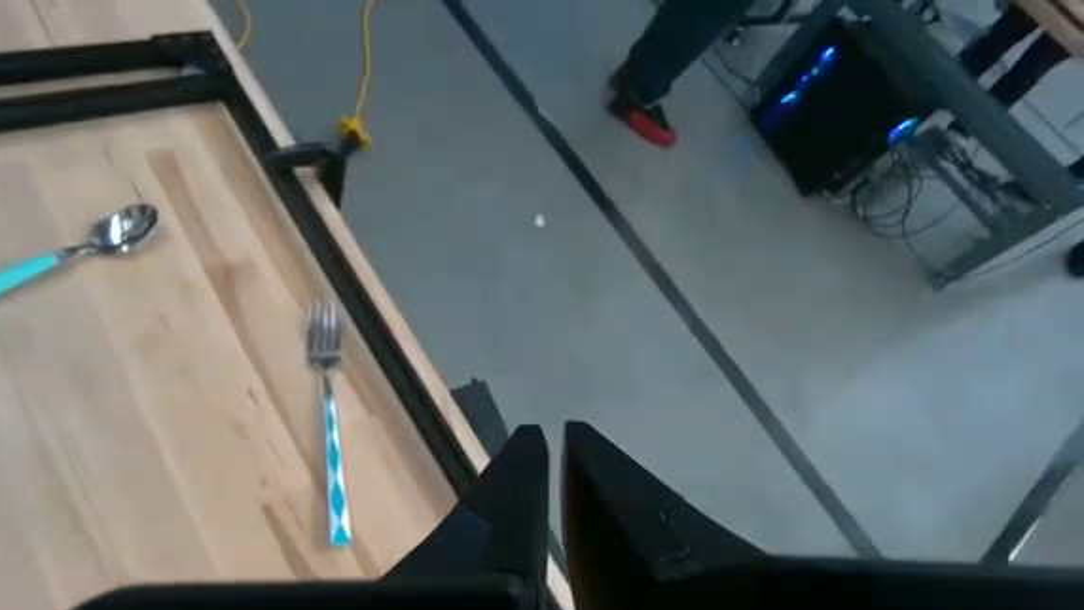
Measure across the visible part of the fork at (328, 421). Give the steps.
True size ~ 21.3 cm
Edges: (323, 301), (334, 544)
Size in pixels = sqrt((334 - 323)**2 + (544 - 301)**2) = 243 px
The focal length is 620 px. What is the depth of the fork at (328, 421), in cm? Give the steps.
Distance = focal length * true size / size in pixels = 620 * 21.3 / 243 = 54.3 cm
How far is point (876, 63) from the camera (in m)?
2.195
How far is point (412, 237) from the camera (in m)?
1.739
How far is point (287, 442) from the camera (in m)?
0.492
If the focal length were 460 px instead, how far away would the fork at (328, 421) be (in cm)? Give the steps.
Distance = focal length * true size / size in pixels = 460 * 21.3 / 243 = 40.3 cm
